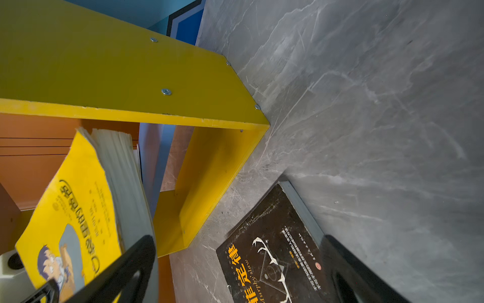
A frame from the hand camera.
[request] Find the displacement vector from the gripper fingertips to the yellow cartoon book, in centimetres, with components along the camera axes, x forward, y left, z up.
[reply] (7.0, 13.8, -1.3)
